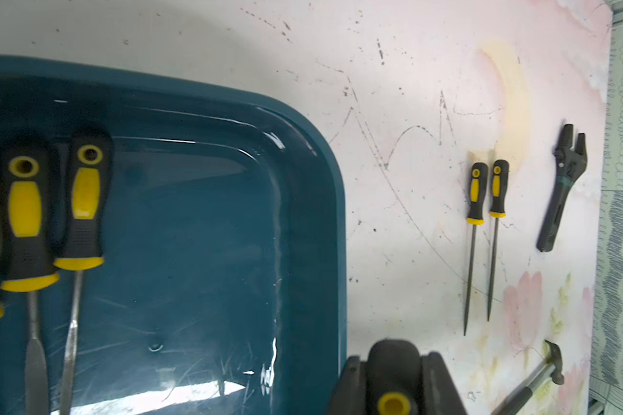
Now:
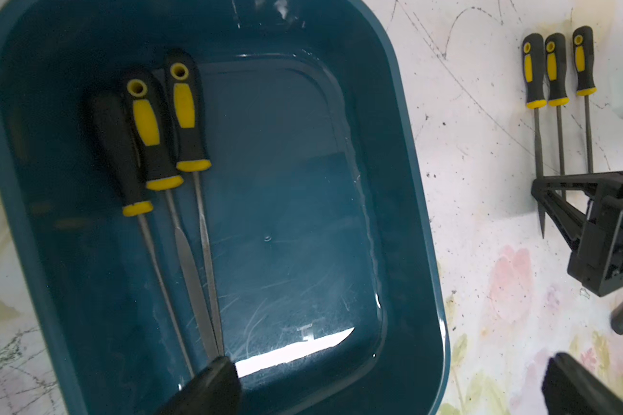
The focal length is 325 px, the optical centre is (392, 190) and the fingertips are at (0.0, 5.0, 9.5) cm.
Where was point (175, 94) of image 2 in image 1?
[77, 180]
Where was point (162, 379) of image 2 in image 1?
out of view
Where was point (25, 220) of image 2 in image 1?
out of view
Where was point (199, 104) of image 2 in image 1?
[105, 191]
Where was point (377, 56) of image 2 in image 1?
[323, 177]
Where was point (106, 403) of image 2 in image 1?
out of view
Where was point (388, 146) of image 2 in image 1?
[318, 261]
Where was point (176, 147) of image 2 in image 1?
[59, 236]
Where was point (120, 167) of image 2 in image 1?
out of view
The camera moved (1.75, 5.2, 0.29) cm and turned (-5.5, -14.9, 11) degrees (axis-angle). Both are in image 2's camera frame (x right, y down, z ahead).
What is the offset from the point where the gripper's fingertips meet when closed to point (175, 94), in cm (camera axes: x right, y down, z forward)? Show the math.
Same point in image 1: (77, 180)
Lens distortion: small
With the camera's turn undone = (77, 180) rotated by (5.5, 14.9, -11) degrees = (210, 196)
Disparity in y = 196 - 94 = 102 px
Pixels from centre = 196 - 190 = 6 px
Depth = (focal length * move down - pixels from centre * move ahead) / disparity = (325 * 5.2 - 6 * 0.29) / 102 = (1690 - 1.74) / 102 = 1688.26 / 102 = 16.6 cm
Right of the camera: about -11.1 cm
Down from the camera: about -4.6 cm
From the fingertips = (right, down, depth) - fingertips = (-11.1, -4.6, 16.6) - (0.0, 5.0, 9.5) = (-11.1, -9.6, 7.1) cm
Between the fingers? no
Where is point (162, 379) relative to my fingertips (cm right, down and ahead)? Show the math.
Same point in image 1: out of view, so can't triangulate
Estimated depth: about 18.2 cm
Right of the camera: about -12.9 cm
Down from the camera: about 9.9 cm
From the fingertips = (right, down, depth) - fingertips = (-12.9, 9.9, 18.2) - (0.0, 5.0, 9.5) = (-12.9, 4.9, 8.7) cm
Between the fingers? no
